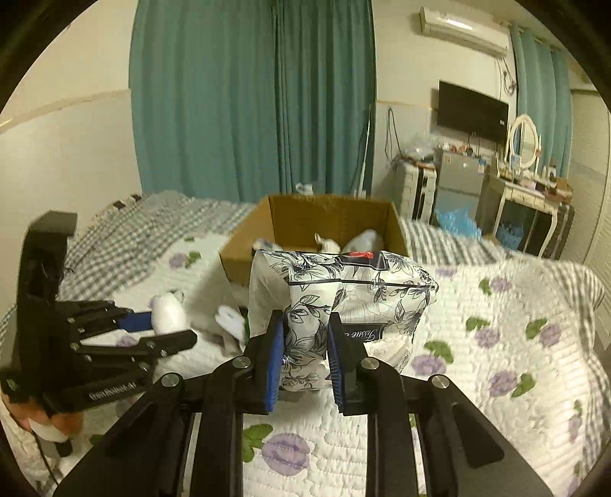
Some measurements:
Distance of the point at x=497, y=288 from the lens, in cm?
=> about 32.0 cm
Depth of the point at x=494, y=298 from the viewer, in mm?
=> about 307 mm
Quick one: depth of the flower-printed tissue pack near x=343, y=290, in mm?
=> about 122 mm
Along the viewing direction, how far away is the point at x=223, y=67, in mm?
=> about 1104 mm
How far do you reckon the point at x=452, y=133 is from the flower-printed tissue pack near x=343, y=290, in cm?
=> about 224.3 cm
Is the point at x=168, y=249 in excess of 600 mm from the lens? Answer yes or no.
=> no
